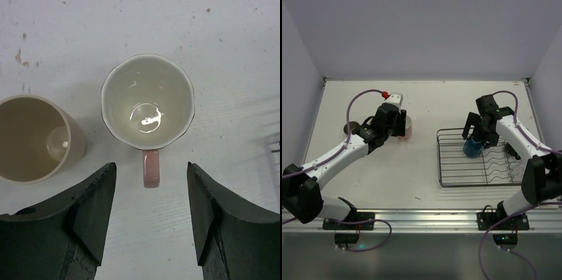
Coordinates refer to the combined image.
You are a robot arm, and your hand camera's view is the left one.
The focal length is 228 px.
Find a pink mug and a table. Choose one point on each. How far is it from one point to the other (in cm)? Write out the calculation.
Pink mug: at (147, 102), depth ~ 30.1 cm
Table: at (252, 52), depth ~ 32.1 cm
Offset across the image ~ 16.5 cm
Depth offset = 32.1 - 30.1 = 2.0 cm
Distance = sqrt(offset across the image**2 + depth offset**2) = sqrt(16.5**2 + 2.0**2) = 16.6 cm
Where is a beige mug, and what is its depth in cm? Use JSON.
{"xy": [24, 137], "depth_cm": 24.9}
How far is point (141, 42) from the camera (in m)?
0.31
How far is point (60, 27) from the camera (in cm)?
30.3
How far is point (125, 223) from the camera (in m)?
0.30
